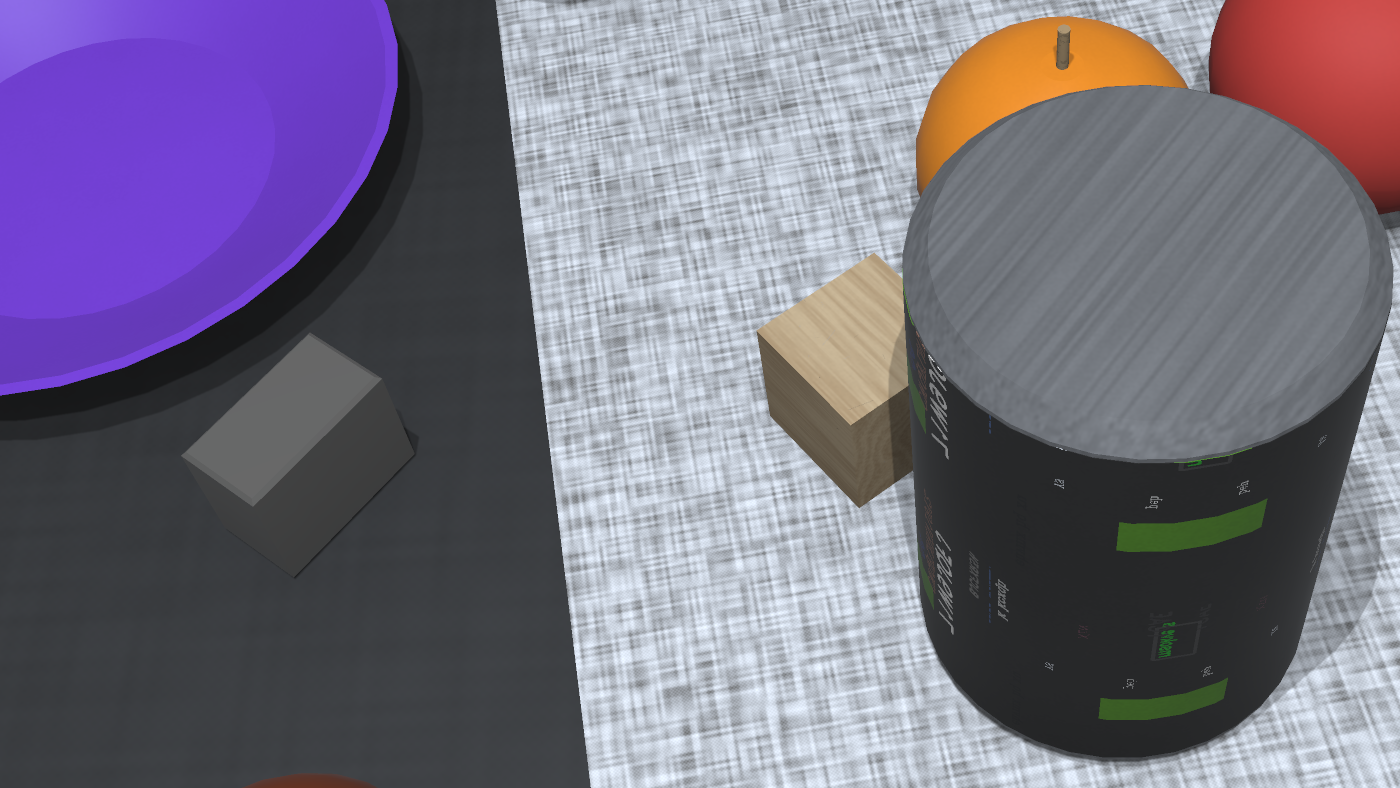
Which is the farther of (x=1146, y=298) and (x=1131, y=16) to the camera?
(x=1131, y=16)

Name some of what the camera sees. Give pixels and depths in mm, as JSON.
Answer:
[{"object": "can", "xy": [1133, 408], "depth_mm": 280}]

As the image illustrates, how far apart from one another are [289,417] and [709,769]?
11.2 cm

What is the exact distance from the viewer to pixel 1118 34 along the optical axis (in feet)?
1.320

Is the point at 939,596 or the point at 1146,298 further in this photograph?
the point at 939,596

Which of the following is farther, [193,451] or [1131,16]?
[1131,16]

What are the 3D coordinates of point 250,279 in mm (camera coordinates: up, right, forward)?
(26, -101, 435)

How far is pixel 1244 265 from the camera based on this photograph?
292 mm

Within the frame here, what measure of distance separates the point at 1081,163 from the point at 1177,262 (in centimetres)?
2.4

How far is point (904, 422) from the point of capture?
393 millimetres

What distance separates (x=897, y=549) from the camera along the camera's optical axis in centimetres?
39.8

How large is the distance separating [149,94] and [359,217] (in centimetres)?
7.3

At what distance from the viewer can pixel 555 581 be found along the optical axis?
404mm

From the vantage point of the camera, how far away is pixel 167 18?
20.07 inches

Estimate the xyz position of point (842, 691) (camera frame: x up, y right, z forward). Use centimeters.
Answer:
(-5.8, 2.8, 38.1)

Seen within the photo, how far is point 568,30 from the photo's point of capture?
49.8cm

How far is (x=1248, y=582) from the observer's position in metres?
0.314

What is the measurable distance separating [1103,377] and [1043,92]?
12.2 centimetres
